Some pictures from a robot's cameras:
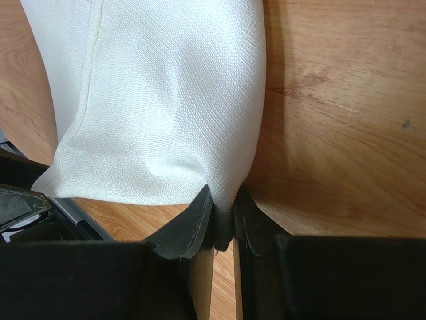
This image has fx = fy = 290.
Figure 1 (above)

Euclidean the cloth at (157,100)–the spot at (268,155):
2.9 inches
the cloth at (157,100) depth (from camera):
6.5 inches
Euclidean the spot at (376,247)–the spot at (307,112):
3.3 inches
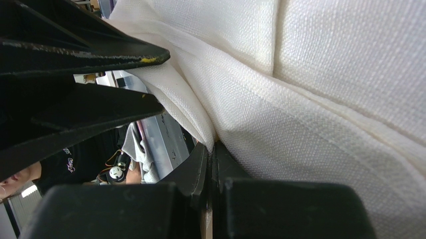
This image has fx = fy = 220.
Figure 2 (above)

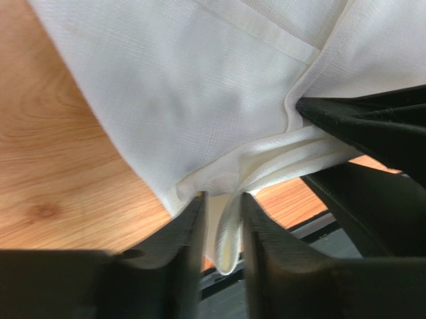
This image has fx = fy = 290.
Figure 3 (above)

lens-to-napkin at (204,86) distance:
5.5 inches
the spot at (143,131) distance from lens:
5.5 inches
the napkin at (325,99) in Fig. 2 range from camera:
2.9 inches
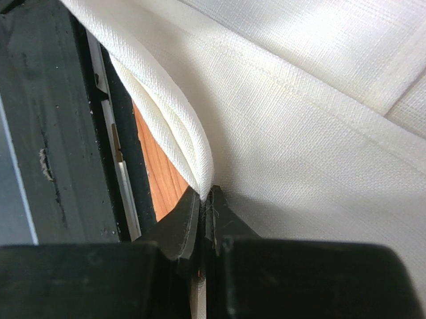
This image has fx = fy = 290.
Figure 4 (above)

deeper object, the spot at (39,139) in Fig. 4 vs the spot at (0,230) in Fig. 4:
the spot at (0,230) in Fig. 4
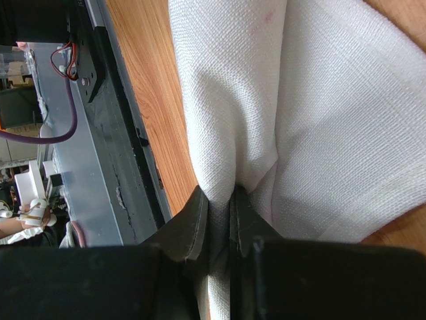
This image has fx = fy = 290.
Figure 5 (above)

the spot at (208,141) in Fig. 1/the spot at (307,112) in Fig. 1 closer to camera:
the spot at (307,112) in Fig. 1
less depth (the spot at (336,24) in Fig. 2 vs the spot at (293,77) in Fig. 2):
the spot at (336,24) in Fig. 2
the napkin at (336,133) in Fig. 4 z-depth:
4.5 inches
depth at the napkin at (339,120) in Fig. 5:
4.1 inches
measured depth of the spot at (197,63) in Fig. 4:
5.3 inches
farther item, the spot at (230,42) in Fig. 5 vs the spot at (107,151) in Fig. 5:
the spot at (107,151) in Fig. 5
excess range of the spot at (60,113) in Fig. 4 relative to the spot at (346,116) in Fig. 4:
4.0 inches
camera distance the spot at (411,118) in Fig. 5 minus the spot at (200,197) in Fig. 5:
-1.4 inches
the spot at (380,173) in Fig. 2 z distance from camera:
2.4 inches
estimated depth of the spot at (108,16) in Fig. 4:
5.2 inches
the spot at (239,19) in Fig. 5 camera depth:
4.0 inches
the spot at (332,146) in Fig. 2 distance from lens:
2.8 inches
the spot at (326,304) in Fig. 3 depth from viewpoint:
2.0 inches
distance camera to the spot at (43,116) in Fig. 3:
4.8 inches
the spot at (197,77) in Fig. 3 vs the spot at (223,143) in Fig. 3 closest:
the spot at (197,77) in Fig. 3
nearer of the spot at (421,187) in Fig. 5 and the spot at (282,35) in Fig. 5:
the spot at (421,187) in Fig. 5
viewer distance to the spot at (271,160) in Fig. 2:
3.9 inches
